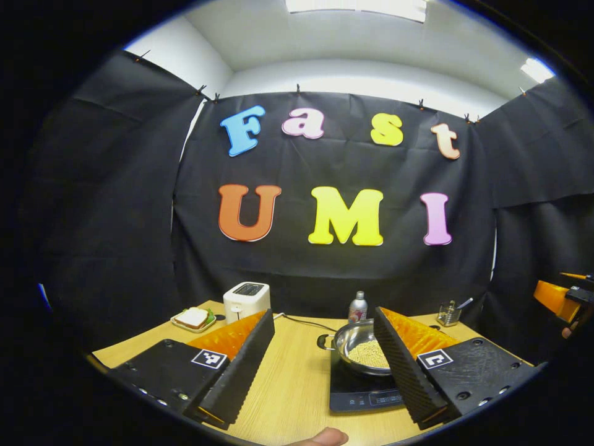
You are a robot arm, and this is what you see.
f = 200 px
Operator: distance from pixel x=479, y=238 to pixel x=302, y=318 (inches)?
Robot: 38.0 in
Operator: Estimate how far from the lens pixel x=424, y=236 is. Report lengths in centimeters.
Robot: Close to 79.2 cm.
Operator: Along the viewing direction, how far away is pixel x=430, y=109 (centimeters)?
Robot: Depth: 88.7 cm.
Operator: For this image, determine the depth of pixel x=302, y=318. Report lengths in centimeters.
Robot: The camera is 69.9 cm from pixel x=302, y=318.
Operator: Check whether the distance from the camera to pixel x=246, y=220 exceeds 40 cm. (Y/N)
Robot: Y
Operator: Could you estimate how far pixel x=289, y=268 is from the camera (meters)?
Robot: Maybe 0.871 m.
